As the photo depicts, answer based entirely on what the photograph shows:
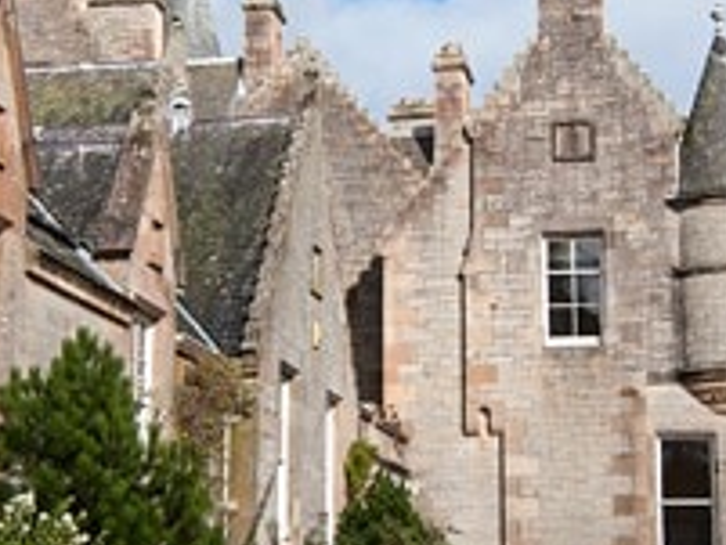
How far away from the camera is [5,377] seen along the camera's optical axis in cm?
1485

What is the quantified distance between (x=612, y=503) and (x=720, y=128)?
6.13 meters

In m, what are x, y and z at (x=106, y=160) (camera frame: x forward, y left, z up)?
(19.10, 2.84, 1.24)

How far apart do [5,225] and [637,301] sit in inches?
553

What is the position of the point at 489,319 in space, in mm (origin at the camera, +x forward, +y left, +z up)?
(27671, -2038, -759)

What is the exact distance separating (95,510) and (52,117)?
346 inches

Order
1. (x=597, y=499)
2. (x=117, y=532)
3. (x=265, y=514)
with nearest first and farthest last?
(x=117, y=532) → (x=265, y=514) → (x=597, y=499)

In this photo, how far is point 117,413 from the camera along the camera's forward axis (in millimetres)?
14417

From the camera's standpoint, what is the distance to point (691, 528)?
87.8ft

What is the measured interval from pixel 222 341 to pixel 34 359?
5.06 meters

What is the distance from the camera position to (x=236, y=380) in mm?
19115

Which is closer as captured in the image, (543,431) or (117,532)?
(117,532)

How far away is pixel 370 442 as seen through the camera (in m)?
25.7

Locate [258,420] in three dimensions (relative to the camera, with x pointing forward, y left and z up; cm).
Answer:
(1986, 121, -172)

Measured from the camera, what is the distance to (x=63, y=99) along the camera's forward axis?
21.9m

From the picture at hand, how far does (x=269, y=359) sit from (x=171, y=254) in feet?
7.39

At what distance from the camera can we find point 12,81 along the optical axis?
15.4 m

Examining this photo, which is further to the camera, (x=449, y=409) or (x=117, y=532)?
(x=449, y=409)

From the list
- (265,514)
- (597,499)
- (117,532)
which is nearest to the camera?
(117,532)

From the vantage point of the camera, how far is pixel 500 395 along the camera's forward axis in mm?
27476

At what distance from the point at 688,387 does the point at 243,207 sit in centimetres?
827

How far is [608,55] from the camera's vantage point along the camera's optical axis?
27.9m

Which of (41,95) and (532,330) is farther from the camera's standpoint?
(532,330)
